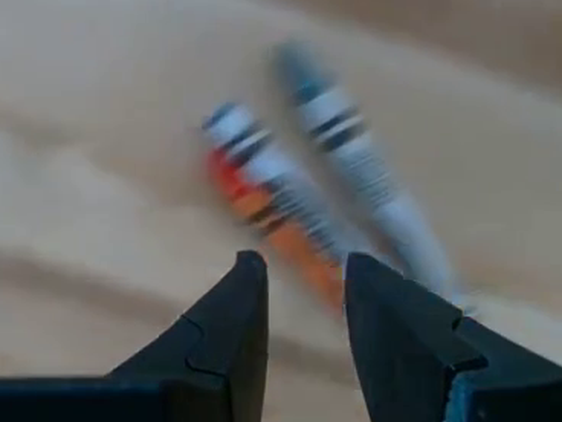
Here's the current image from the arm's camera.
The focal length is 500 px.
Prompt: Please compute the straight-line distance between the orange crayon seen at 280,219 and the surface at 352,275. [mm]
Response: 31 mm.

Prompt: Tell me how far into the scene the orange crayon seen at 280,219 sits, measured from the camera. [mm]
Response: 124 mm.

Prompt: What depth does the camera see the grey crayon seen at 356,175 at? [mm]
Response: 118 mm.

Prompt: Who's closer to the camera, the surface at 257,392 or the surface at 165,288?
Response: The surface at 257,392.

Prompt: What's the camera's distance to the surface at 359,162? [mm]
Response: 116 mm.

Prompt: From this vantage point, how far off is the surface at 475,16? [mm]
Response: 97 mm.

